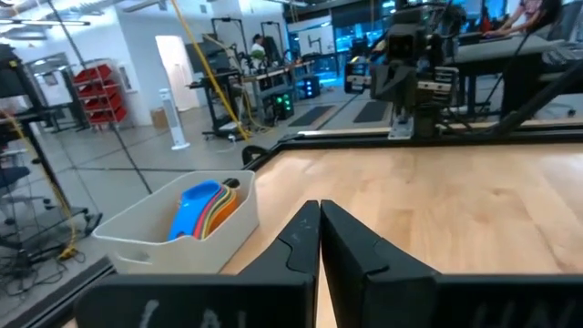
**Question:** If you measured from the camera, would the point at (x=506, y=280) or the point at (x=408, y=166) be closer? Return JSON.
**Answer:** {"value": "point at (x=506, y=280)"}

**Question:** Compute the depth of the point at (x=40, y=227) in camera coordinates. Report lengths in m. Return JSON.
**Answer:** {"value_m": 2.364}

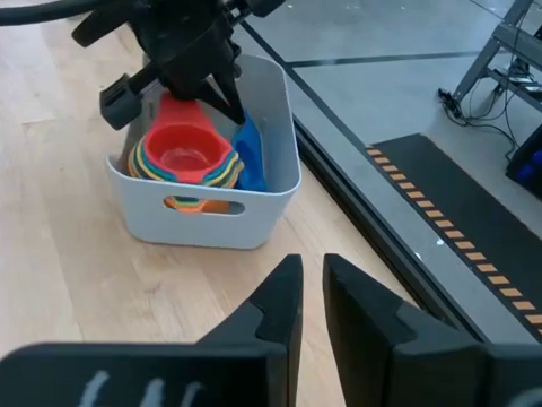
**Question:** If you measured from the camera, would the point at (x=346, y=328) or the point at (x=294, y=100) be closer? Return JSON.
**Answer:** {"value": "point at (x=346, y=328)"}

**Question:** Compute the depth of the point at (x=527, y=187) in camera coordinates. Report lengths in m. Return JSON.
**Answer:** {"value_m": 1.933}

